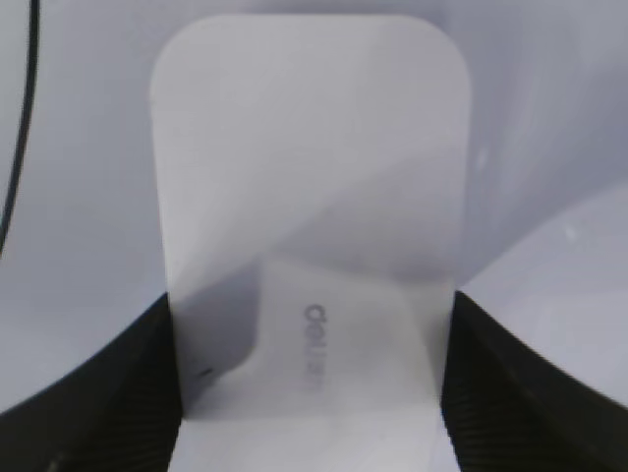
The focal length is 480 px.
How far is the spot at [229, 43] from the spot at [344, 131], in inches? Around 1.0 inches, point to point.
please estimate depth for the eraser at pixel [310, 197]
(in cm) 9.5 centimetres or so.
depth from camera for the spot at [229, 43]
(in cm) Depth: 8.7 centimetres.
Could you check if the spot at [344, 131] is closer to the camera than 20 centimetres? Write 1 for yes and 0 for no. 1
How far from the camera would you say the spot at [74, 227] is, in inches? Estimated at 5.6 inches.
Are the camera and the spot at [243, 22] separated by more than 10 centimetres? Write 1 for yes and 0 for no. 0
